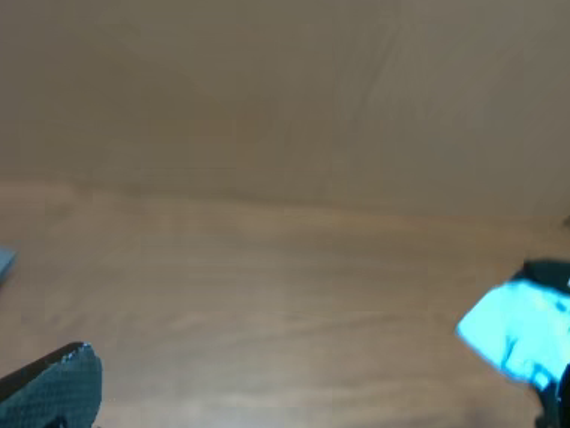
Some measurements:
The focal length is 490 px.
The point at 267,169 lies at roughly 860 millimeters from the camera.
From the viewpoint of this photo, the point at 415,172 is 928 millimeters away.
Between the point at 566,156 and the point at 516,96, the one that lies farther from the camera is the point at 566,156.
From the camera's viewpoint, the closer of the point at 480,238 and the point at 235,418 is the point at 235,418.
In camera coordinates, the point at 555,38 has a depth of 743 millimeters.
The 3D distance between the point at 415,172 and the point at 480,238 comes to 238 millimeters.
